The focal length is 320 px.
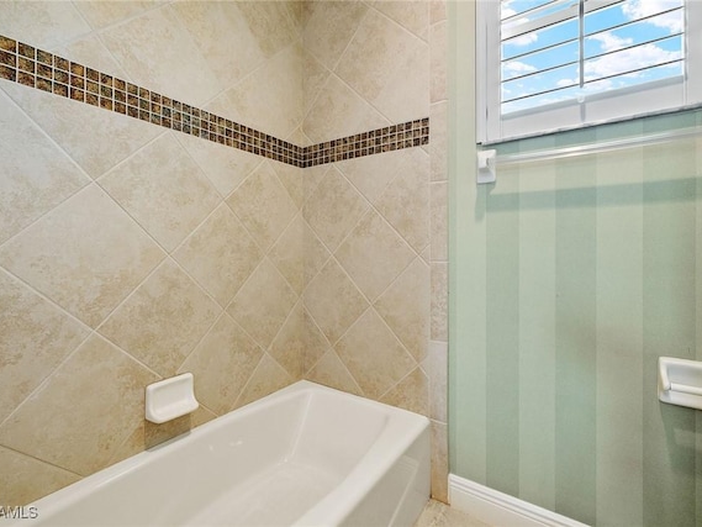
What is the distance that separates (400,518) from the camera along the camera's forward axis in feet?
3.61

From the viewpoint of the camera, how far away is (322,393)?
1.57 m

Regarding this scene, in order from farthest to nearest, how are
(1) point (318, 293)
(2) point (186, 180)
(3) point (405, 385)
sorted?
(1) point (318, 293) → (3) point (405, 385) → (2) point (186, 180)

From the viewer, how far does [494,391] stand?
1215mm

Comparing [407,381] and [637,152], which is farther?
[407,381]

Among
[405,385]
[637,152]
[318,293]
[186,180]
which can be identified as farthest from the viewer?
[318,293]

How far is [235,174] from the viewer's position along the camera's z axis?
4.46 ft

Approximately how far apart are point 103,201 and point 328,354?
113 cm

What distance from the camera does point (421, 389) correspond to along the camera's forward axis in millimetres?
1363

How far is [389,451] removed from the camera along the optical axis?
1113 millimetres

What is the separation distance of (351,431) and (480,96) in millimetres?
1451

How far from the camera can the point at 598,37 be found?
1.01m

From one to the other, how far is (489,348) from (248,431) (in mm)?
1023

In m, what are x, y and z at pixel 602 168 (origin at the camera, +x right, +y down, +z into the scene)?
(0.79, -0.30, 1.03)

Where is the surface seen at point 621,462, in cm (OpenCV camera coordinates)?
(83, 61, 101)

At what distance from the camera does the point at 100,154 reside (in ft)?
3.20

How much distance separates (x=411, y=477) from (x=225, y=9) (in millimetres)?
1967

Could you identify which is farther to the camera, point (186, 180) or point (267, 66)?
point (267, 66)

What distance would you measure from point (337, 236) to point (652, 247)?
1.14 metres

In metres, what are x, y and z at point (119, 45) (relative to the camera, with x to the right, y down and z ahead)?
(-0.74, -0.69, 1.02)

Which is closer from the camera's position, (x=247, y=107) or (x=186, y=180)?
(x=186, y=180)

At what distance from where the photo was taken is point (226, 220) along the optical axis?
1328 millimetres

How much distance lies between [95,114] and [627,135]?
1.60 m
